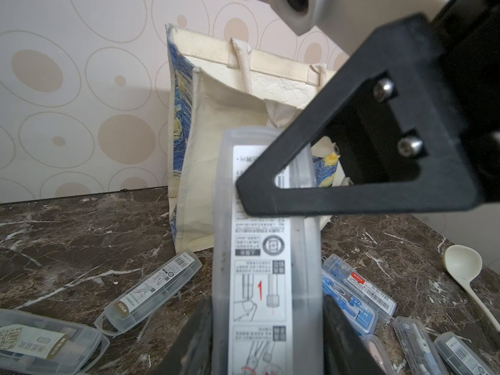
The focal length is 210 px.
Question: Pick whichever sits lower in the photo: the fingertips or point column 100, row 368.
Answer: point column 100, row 368

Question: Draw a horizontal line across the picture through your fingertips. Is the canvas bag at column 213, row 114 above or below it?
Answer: above

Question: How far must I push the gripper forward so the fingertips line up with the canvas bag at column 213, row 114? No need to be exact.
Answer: 0.17 m

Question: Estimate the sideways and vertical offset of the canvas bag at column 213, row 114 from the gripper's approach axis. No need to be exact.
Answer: left by 0.05 m; up by 0.05 m

